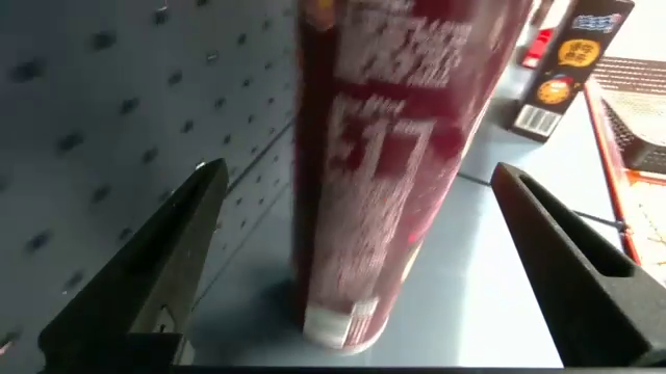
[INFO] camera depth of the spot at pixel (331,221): 0.125 m
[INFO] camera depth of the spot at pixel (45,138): 0.102 m
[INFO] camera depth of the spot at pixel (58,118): 0.104 m
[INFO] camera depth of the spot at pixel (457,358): 0.204 m
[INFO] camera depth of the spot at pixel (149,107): 0.138 m
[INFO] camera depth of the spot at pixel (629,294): 0.072 m
